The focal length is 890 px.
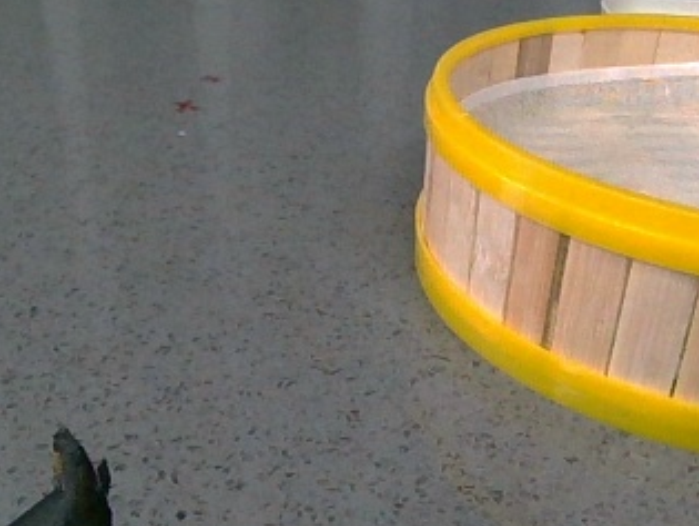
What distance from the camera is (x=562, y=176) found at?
0.751ft

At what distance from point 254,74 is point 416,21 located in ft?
0.614

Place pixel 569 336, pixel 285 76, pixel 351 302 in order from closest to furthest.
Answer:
pixel 569 336 < pixel 351 302 < pixel 285 76

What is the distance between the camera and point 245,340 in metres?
0.276

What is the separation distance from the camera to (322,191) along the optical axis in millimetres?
377

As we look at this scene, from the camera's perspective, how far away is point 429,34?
628 millimetres

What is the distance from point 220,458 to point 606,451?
103 mm

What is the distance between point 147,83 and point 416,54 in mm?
175

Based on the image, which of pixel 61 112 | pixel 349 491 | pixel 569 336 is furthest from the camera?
pixel 61 112

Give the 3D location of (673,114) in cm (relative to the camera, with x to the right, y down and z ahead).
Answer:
(14.2, -6.5, 38.7)

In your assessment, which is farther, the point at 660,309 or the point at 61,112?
the point at 61,112

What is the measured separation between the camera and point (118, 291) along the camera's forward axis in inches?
11.82

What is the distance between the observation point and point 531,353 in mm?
250

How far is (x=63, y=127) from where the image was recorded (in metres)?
0.433

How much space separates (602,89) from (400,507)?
9.59 inches

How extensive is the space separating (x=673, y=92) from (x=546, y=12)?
316 millimetres

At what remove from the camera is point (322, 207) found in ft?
1.193

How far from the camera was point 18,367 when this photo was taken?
0.260 meters

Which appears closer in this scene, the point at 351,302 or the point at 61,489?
the point at 61,489

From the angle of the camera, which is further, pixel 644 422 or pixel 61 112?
pixel 61 112

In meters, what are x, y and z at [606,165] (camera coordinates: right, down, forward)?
(0.098, -0.037, 0.337)

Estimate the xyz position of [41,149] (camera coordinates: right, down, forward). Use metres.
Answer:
(-0.139, -0.051, 0.410)

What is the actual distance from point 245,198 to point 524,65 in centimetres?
12.9
